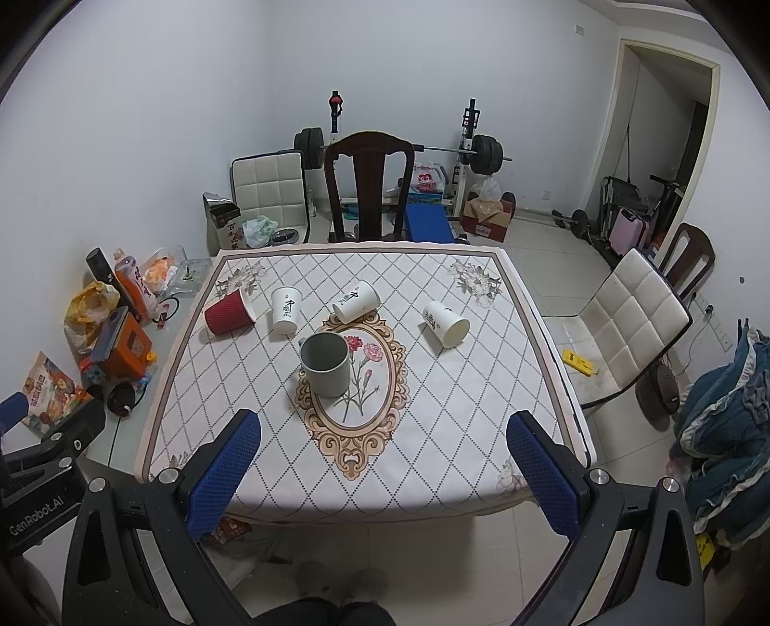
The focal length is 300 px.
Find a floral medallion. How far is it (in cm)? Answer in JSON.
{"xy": [351, 426], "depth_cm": 50.0}
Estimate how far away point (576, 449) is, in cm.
45.9
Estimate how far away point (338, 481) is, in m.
0.43
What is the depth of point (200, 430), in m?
0.47
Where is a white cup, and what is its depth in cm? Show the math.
Location: (450, 327)
Edge pixels: (422, 313), (464, 338)
Size in the image = sqrt((464 - 422)**2 + (338 - 313)**2) = 49 px
True size ~ 10.3 cm
Distance = focal length * true size / size in the image = 300 * 10.3 / 49 = 63.1 cm
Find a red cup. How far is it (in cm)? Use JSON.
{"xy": [234, 311], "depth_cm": 58.7}
